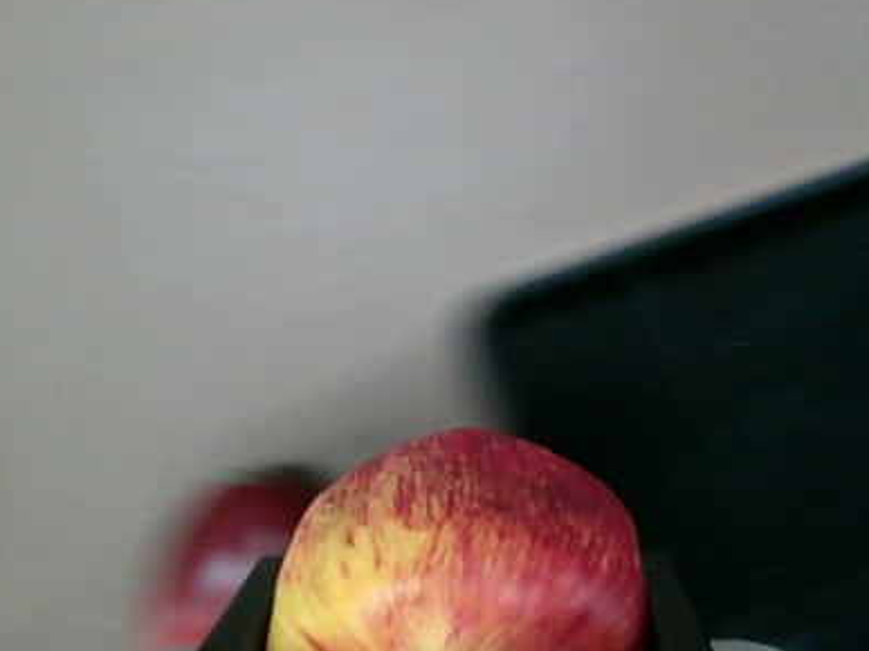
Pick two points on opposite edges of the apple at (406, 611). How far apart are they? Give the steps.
True span: about 5.8 cm
Edge pixels: (275, 611), (645, 611)
Span in pixels = 645 - 275 = 370 px
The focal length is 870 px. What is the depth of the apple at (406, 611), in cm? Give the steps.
Distance from the camera = focal length * true span / span in pixels = 870 * 5.8 / 370 = 13.6 cm
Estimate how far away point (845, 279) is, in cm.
35.0
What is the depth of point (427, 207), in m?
0.340
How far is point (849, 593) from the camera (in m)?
0.353
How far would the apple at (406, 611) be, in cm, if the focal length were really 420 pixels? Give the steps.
Distance from the camera = focal length * true span / span in pixels = 420 * 5.8 / 370 = 6.6 cm
